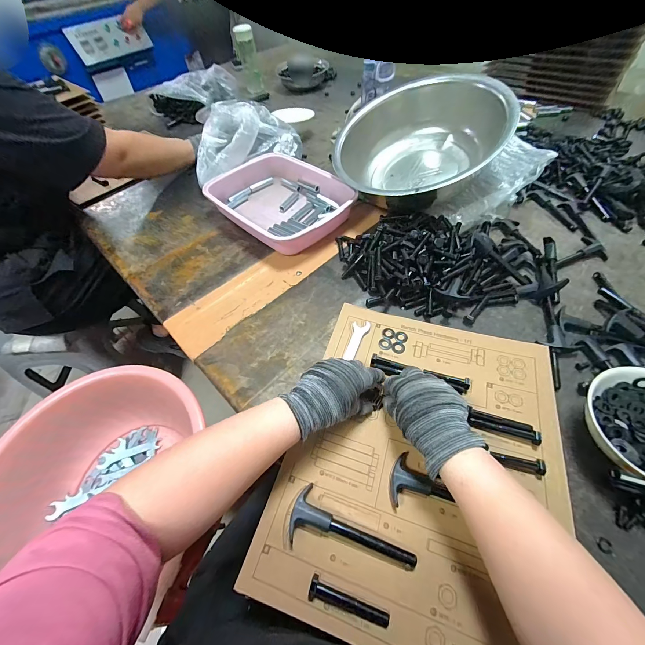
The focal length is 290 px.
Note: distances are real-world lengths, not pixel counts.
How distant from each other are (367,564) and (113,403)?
0.528 m

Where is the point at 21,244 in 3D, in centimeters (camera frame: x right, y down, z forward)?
(-71.4, -18.4, 69.3)

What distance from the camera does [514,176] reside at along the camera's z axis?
1.996 feet

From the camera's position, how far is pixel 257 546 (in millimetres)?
303

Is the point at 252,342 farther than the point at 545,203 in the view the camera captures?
No

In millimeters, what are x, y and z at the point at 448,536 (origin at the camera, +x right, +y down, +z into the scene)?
(132, 223, 305)

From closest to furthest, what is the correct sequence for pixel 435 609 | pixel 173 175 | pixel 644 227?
pixel 435 609 → pixel 644 227 → pixel 173 175

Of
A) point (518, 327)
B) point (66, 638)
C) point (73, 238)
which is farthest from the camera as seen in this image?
point (73, 238)

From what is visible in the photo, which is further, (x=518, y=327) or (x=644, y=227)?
(x=644, y=227)

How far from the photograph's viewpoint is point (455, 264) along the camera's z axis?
1.633ft

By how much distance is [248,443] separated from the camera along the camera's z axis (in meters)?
0.277

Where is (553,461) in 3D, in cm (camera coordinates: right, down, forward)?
(26.5, 16.0, 33.6)

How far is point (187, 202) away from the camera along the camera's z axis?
0.771 meters

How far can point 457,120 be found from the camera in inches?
24.59

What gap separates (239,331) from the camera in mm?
495

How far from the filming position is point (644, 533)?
30.7cm

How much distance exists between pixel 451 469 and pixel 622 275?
536 mm

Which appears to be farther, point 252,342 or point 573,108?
point 573,108

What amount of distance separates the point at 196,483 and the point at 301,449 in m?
0.136

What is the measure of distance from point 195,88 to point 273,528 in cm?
145.7

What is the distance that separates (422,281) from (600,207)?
0.467m

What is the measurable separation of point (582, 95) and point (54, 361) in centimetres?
187.0

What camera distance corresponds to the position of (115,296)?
88.2cm
